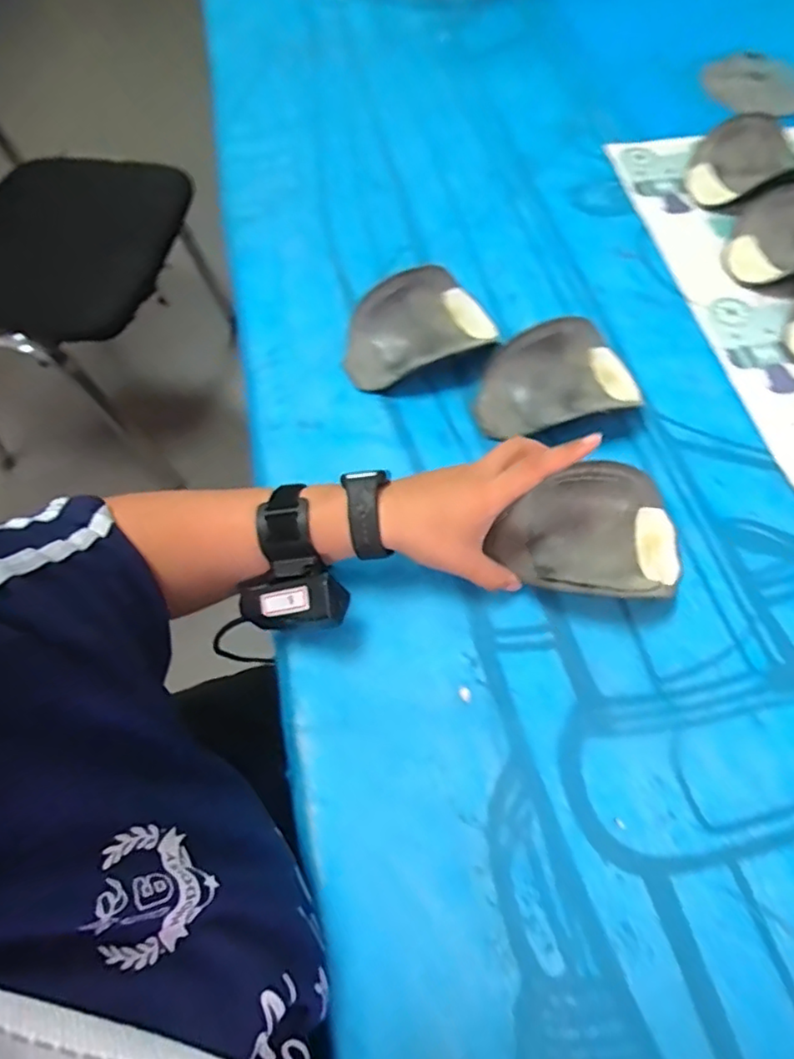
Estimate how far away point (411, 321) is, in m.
0.542
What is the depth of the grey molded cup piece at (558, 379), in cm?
54.5
